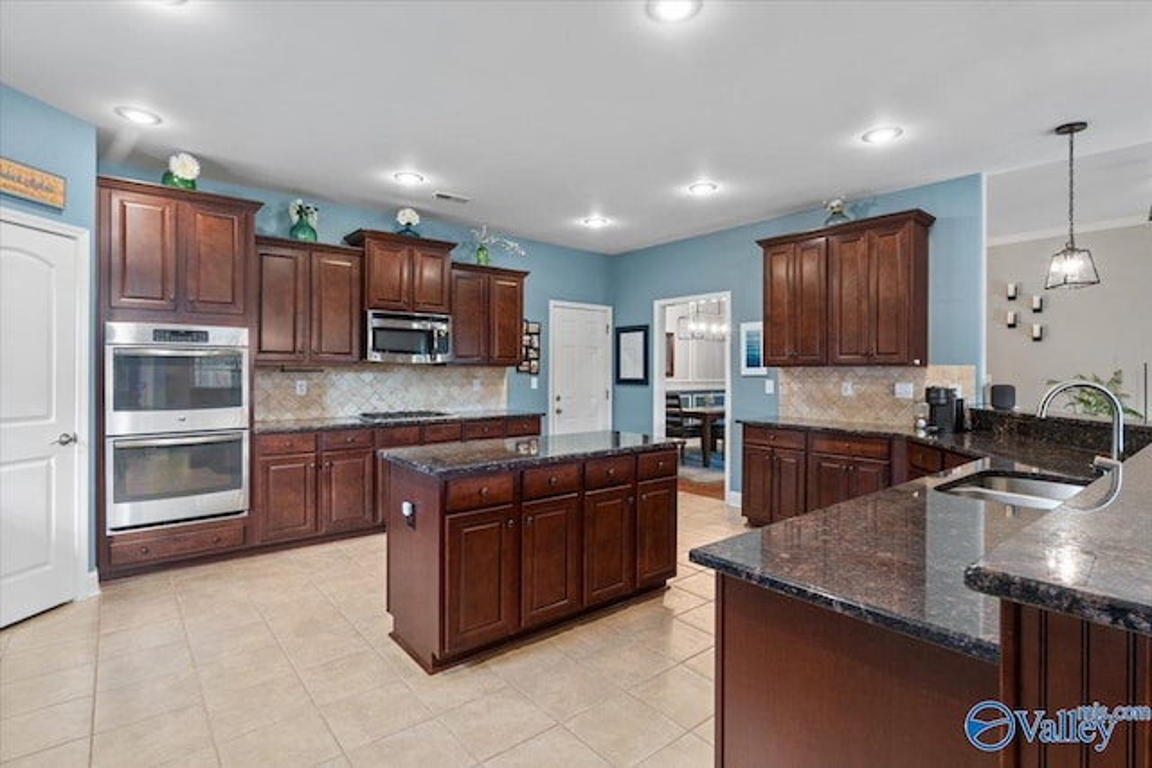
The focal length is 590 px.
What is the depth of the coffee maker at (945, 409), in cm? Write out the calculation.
Opposite edges: (945, 386), (945, 433)
Actual size ≈ 31.0 cm
Size in pixels = 433 - 386 = 47 px
Distance = focal length * actual size / size in pixels = 590 * 31.0 / 47 = 389.1 cm
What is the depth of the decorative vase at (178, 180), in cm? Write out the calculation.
Opposite edges: (161, 176), (196, 185)
Actual size ≈ 22.6 cm
Size in pixels = sqrt((196 - 161)^2 + (185 - 176)^2) = 36 px
Distance = focal length * actual size / size in pixels = 590 * 22.6 / 36 = 370.4 cm
